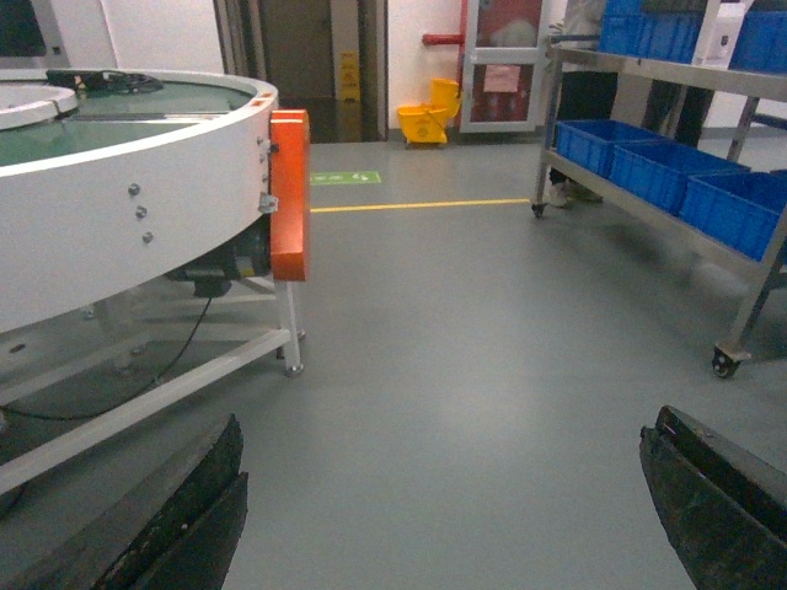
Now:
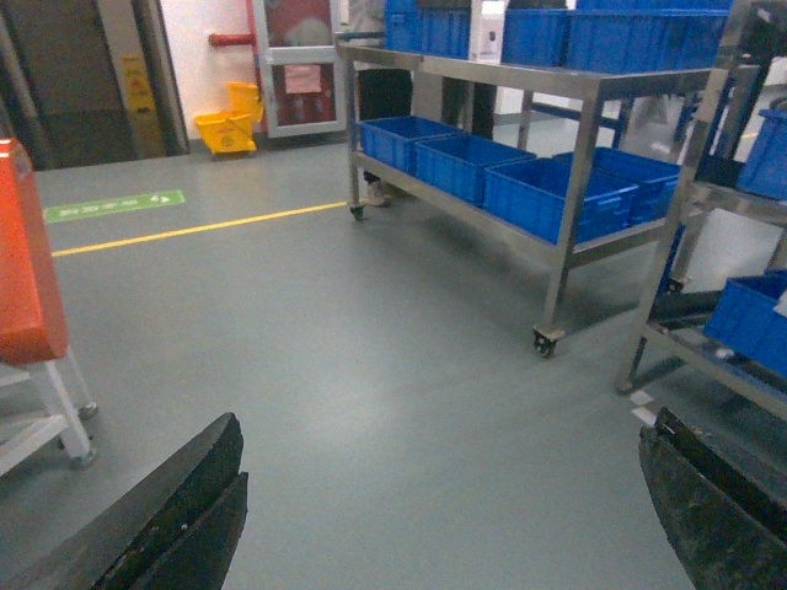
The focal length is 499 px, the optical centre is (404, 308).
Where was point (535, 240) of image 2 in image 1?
[734, 254]
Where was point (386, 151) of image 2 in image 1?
[581, 152]
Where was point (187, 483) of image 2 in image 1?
on the gripper
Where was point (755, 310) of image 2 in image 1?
out of view
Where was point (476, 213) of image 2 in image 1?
[670, 220]
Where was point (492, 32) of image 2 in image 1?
[725, 36]
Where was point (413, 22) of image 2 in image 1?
[634, 25]
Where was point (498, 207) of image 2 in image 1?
[697, 216]
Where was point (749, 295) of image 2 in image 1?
out of view
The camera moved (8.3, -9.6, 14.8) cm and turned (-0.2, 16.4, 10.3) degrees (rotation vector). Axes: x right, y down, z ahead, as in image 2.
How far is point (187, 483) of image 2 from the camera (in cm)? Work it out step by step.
Same point in image 1: it moves with the camera, so can't triangulate
Depth by eye ≈ 7.9 cm
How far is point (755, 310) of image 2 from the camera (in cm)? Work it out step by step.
Same point in image 1: out of view, so can't triangulate
Depth by eye ≈ 124.8 cm
